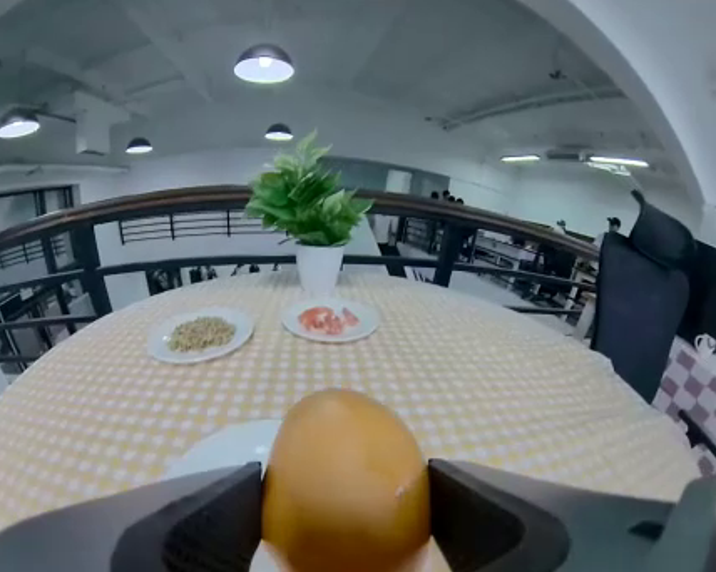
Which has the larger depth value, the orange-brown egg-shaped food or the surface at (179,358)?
Looks like the surface at (179,358).
